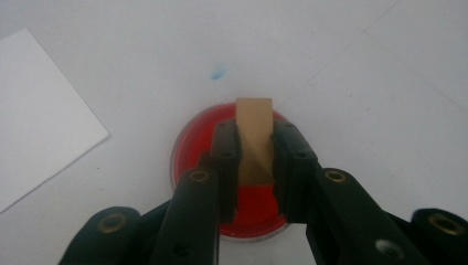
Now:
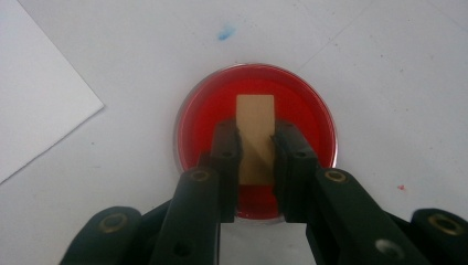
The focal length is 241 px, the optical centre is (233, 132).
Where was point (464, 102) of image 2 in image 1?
[419, 136]
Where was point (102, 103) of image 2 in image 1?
[107, 132]
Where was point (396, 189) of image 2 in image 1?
hidden
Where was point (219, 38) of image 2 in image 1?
[212, 77]
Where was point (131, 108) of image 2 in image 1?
[134, 138]
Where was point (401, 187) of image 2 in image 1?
hidden
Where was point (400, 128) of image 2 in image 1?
[366, 158]
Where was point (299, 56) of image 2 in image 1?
[281, 95]
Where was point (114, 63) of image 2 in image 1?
[120, 98]
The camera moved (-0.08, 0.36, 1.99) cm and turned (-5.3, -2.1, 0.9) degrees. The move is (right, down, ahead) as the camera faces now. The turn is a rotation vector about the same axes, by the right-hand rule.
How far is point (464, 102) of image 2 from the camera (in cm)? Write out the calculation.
Match in image 1: (419, 136)
Lens distortion: small
Without the rotation = (419, 136) rotated by (5.3, 2.1, -0.9) degrees = (434, 110)
Shift in x = 434 - 464 = -30 px
Pixels from centre = 434 - 233 = 201 px
Depth = (focal length * move right - pixels from centre * move ahead) / shift = (241 * (-0.08) - 201 * 1.99) / (-30) = (-19.28 - 399.99) / (-30) = -419.27 / (-30) = 14.0 cm
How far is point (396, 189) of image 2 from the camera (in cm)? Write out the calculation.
Match in image 1: hidden, so can't triangulate
Depth by eye ~ 12.7 cm
